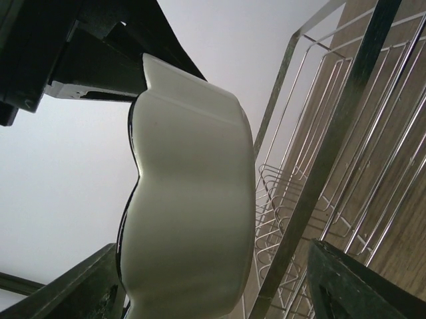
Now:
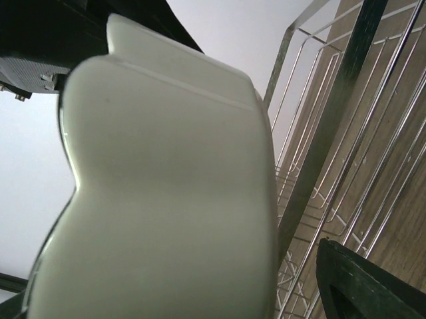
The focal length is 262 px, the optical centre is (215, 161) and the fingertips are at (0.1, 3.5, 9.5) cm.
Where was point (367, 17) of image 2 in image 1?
[377, 26]
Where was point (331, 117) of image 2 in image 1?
[341, 121]
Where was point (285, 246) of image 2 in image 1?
[293, 246]
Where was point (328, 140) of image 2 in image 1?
[337, 143]
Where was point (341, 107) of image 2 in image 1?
[351, 111]
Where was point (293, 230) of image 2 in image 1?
[301, 230]
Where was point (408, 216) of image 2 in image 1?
[412, 219]
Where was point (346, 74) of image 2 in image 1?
[356, 79]
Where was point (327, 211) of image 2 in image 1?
[333, 214]
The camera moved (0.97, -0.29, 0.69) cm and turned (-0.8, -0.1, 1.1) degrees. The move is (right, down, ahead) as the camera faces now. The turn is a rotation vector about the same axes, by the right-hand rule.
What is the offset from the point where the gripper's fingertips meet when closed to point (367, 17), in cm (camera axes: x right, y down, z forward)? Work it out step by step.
Same point in image 1: (377, 26)
Lens distortion: small
Corrected for the turn = (377, 26) rotated by (0.8, 0.1, -1.1) degrees = (376, 18)
Parallax in x = 376 − 367 = 9 px, too small to triangulate
Estimated depth ≈ 15.5 cm
Right of the camera ≈ 9.1 cm
Down from the camera ≈ -8.7 cm
From the fingertips = (right, down, depth) − fingertips = (9.1, -8.7, 15.5) − (0.1, 3.5, 9.5) = (9.0, -12.2, 6.0) cm
Is that point where the fingertips would close? no
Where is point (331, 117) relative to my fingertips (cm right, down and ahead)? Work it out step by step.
Same point in image 1: (341, 121)
Lens distortion: small
Corrected for the turn = (341, 121) rotated by (0.8, 0.1, -1.1) degrees = (341, 115)
Parallax in x = 341 − 331 = 10 px
Pixels from centre = 341 − 215 = 126 px
Depth = (focal length × move right − pixels from centre × move ahead) ÷ parallax = (262 × 0.97 − 126 × 0.69) ÷ 10 = (254.14 − 86.94) ÷ 10 = 167.2 ÷ 10 = 16.7 cm
Right of the camera = (x − centre x) × depth ÷ focal length = (331 − 215) × 16.7 ÷ 262 = 7.4 cm
Down from the camera = (y − centre y) × depth ÷ focal length = (117 − 161) × 16.7 ÷ 262 = -2.8 cm
From the fingertips = (right, down, depth) − fingertips = (7.4, -2.8, 16.7) − (0.1, 3.5, 9.5) = (7.3, -6.3, 7.2) cm
Is that point where the fingertips would close? no
